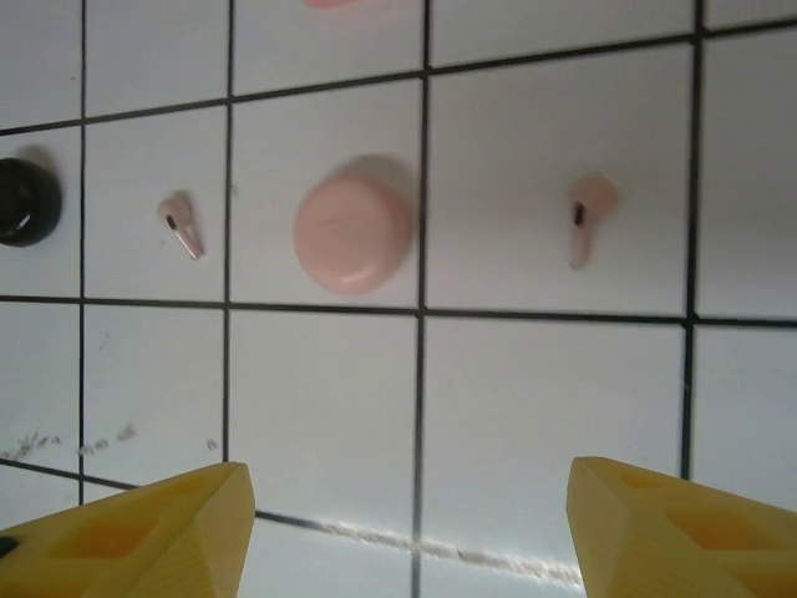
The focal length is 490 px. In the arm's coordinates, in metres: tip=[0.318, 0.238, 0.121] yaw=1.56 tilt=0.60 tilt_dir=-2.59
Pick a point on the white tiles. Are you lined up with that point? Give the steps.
White tiles: pixel (548, 399)
Where the gripper would land if lowered straight down: (501, 399)
Gap right in the picture ≈ 0.018 m
Gap up in the picture ≈ 0.000 m
Picture right, in the arm's axes = (cos(yaw), sin(yaw)) = (cos(1.56), sin(1.56)) = (0.011, 1.000)
Picture up, in the arm's axes = (-sin(yaw), cos(yaw)) = (-1.000, 0.011)
Move = gap right × picture right + gap up × picture up = 0.018 × (0.011, 1.000) + 0.000 × (-1.000, 0.011) = (0.000, 0.018) m
New position = tip + move = (0.318, 0.238) + (0.000, 0.018) = (0.318, 0.256) m
Length of the move = √(0.000² + 0.018²) = 0.018 m
Lined up (within 0.02 m)? 0.018 < 0.02, so yes
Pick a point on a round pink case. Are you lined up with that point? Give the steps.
Round pink case: pixel (355, 232)
Where the gripper would land if lowered straight down: (501, 399)
Gap right in the picture ≈ -0.052 m
Gap up in the picture ≈ 0.067 m
Picture right, in the arm's axes = (cos(yaw), sin(yaw)) = (cos(1.56), sin(1.56)) = (0.011, 1.000)
Picture up, in the arm's axes = (-sin(yaw), cos(yaw)) = (-1.000, 0.011)
Move = gap right × picture right + gap up × picture up = -0.052 × (0.011, 1.000) + 0.067 × (-1.000, 0.011) = (-0.068, -0.051) m
New position = tip + move = (0.318, 0.238) + (-0.068, -0.051) = (0.250, 0.187) m
Length of the move = √((-0.068)² + (-0.051)²) = 0.085 m
Lined up (within 0.02 m)? 0.085 ≥ 0.02, so no
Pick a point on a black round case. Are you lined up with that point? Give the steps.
Black round case: pixel (25, 203)
Where the gripper would land if lowered straight down: (501, 399)
Gap right in the picture ≈ -0.250 m
Gap up in the picture ≈ 0.099 m
Picture right, in the arm's axes = (cos(yaw), sin(yaw)) = (cos(1.56), sin(1.56)) = (0.011, 1.000)
Picture up, in the arm's axes = (-sin(yaw), cos(yaw)) = (-1.000, 0.011)
Move = gap right × picture right + gap up × picture up = -0.250 × (0.011, 1.000) + 0.099 × (-1.000, 0.011) = (-0.102, -0.249) m
New position = tip + move = (0.318, 0.238) + (-0.102, -0.249) = (0.216, -0.011) m
Length of the move = √((-0.102)² + (-0.249)²) = 0.269 m
Lined up (within 0.02 m)? 0.269 ≥ 0.02, so no
